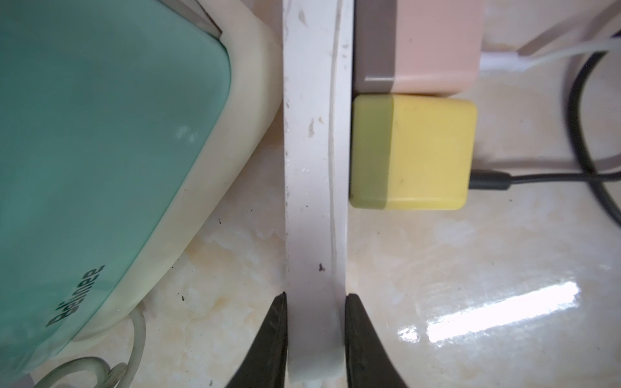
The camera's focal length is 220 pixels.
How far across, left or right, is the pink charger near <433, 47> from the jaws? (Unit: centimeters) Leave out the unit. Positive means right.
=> +4.1
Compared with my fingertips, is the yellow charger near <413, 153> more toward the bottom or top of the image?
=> top
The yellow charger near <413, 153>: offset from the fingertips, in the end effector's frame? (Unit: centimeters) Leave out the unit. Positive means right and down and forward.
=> +3.7, -6.2, +1.4
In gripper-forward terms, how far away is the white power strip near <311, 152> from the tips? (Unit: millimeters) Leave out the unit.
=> 8
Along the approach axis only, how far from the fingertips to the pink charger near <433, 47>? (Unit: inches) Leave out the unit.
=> 0.9
